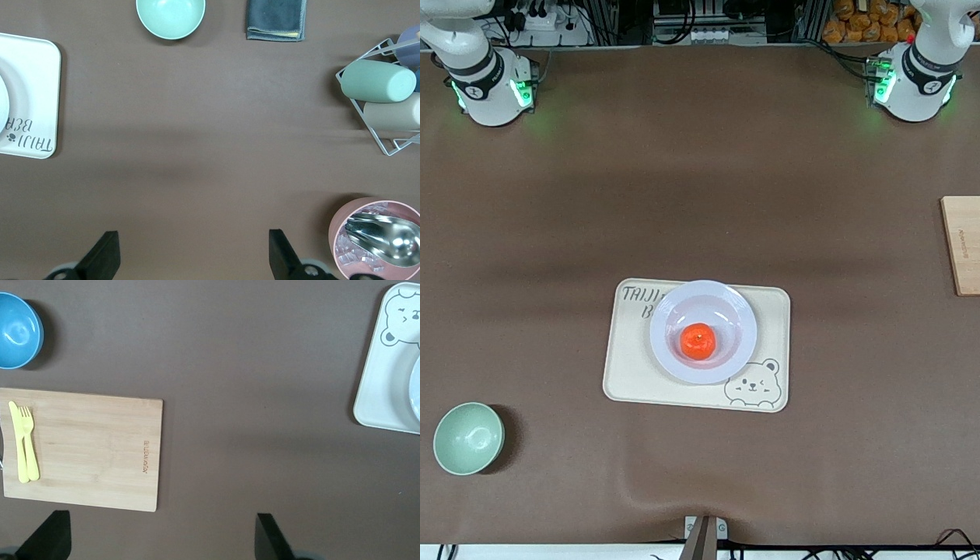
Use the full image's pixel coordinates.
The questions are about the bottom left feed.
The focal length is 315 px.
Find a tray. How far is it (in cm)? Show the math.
Pixel: (386, 376)
Edges: (393, 429), (400, 284)
Span in pixels = √((400 - 393)² + (429 - 284)²) = 145 px
Physical span ≈ 27.2 cm
Distance = focal length · physical span / span in pixels = 315 · 27.2 / 145 = 59.1 cm
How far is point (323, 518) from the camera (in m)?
0.659
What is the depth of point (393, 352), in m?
0.585
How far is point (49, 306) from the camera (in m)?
0.597
